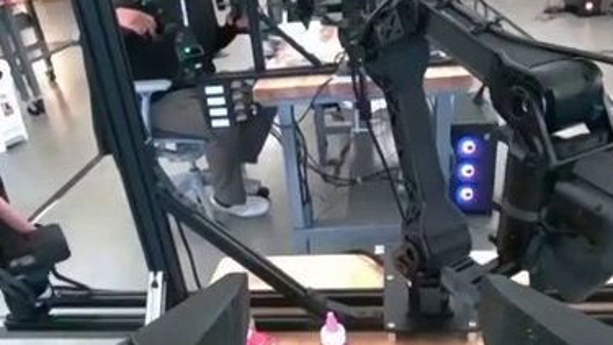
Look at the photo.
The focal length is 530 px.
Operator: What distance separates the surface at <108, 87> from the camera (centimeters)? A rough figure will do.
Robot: 63
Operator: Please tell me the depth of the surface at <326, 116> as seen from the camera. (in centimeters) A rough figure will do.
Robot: 316
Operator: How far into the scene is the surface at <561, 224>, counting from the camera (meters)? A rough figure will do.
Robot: 0.46
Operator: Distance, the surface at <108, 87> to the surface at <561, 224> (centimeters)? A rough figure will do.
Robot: 50
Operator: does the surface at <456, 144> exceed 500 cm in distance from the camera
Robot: No
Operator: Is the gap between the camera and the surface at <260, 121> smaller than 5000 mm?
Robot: Yes
